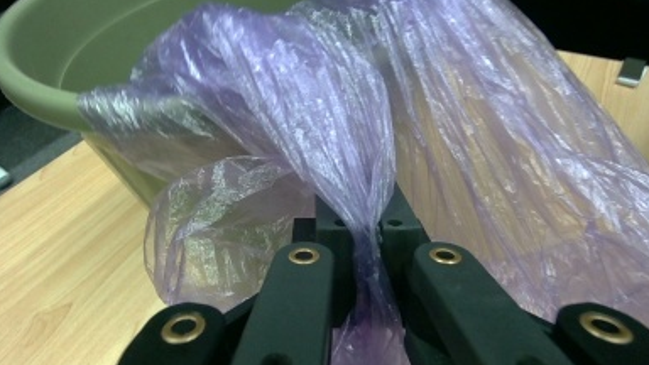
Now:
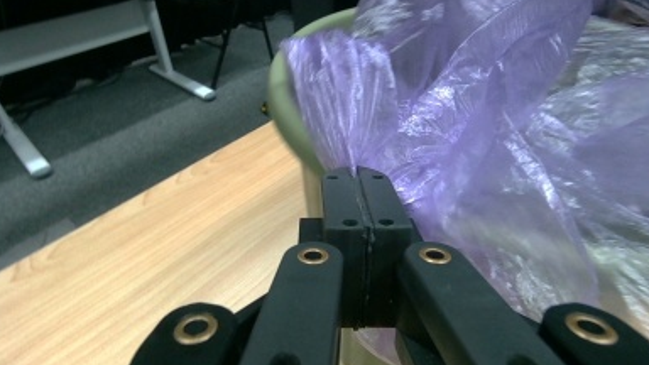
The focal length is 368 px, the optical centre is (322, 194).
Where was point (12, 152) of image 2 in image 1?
out of view
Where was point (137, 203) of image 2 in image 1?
[34, 180]
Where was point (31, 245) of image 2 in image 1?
hidden
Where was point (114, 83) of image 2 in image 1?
hidden
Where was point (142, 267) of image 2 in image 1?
[37, 234]
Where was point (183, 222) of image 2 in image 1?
[77, 188]
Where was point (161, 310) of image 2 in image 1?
[52, 266]
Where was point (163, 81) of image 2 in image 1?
hidden
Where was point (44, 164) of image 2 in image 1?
[2, 174]
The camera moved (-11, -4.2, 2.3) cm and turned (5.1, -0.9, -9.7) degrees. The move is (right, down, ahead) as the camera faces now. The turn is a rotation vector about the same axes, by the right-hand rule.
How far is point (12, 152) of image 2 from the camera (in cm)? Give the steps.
In image 1: out of view, so can't triangulate
Estimated depth ≈ 145.9 cm
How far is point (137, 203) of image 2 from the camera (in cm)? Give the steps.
In image 1: (34, 180)
Lens distortion: small
Without the rotation = (34, 180) rotated by (-5.1, 0.9, 9.7) degrees = (48, 166)
Shift in x = 48 − 137 = -89 px
Pixels from centre = 48 − 322 = -274 px
Depth = (focal length × move right − pixels from centre × move ahead) / shift = (368 × (-11) − (-274) × 2.3) / (-89) = (-4048 − (-630.2)) / (-89) = -3417.8 / (-89) = 38.4 cm
